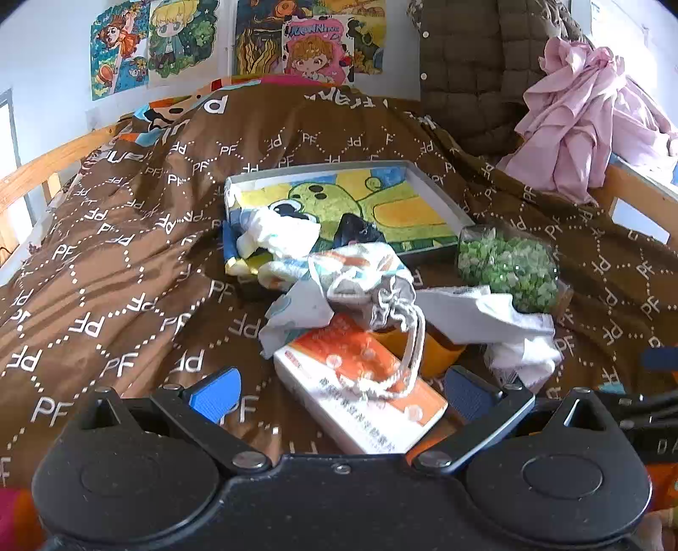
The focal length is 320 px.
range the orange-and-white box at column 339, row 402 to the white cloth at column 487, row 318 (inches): 6
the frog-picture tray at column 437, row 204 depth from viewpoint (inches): 20
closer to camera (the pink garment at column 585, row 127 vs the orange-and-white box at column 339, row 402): orange-and-white box
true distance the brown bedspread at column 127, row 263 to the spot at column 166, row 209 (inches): 5
